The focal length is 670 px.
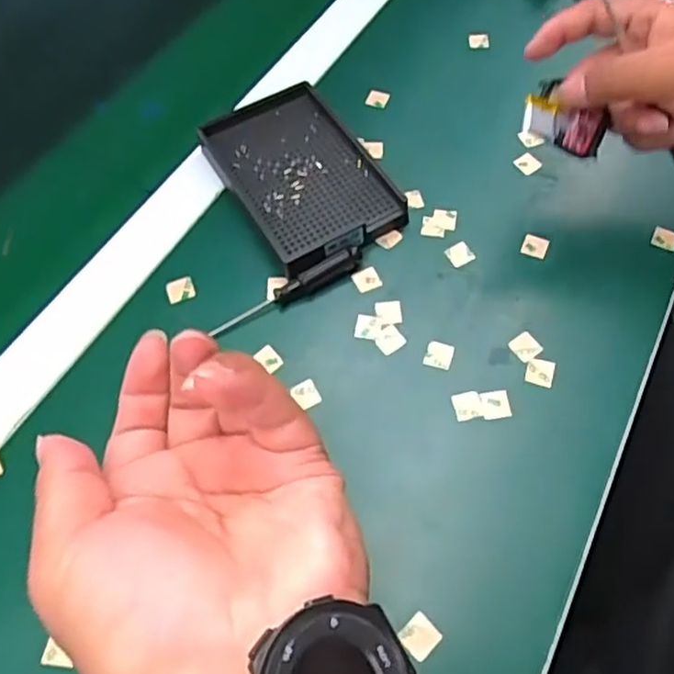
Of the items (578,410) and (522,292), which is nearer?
(578,410)

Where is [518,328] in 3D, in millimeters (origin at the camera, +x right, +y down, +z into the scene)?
(110, -6, 398)

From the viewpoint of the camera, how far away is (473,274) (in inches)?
16.49

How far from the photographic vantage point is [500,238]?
429 mm

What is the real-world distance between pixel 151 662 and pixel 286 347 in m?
0.225

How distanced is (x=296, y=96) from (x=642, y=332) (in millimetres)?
288

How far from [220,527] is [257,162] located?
28.7 cm

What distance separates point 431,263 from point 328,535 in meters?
0.241

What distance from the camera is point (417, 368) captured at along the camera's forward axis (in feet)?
1.280

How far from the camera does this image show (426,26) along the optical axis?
1.727ft

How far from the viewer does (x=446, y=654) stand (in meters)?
0.324

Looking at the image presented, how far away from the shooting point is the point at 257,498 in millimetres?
240

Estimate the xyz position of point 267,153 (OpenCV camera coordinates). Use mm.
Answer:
(-48, -128, 460)

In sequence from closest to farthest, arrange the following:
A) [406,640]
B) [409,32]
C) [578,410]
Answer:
[406,640]
[578,410]
[409,32]

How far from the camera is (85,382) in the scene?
410 millimetres

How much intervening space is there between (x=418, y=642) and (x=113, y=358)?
9.05 inches

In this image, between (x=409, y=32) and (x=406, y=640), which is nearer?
(x=406, y=640)

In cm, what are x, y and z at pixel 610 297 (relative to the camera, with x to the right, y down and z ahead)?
(17.1, -2.5, 40.7)

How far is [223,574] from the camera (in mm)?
209

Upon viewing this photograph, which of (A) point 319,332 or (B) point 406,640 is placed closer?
(B) point 406,640

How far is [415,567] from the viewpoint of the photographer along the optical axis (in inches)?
13.60

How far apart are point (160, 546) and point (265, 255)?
243 mm

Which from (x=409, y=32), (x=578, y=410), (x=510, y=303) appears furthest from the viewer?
(x=409, y=32)
